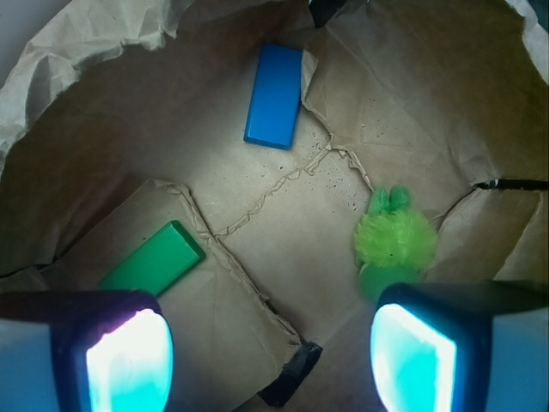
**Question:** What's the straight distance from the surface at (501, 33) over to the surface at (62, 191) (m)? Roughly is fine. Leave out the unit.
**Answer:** 0.24

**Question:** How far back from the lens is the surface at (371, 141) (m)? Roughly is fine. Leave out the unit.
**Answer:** 0.19

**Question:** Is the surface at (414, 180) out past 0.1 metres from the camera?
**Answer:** yes

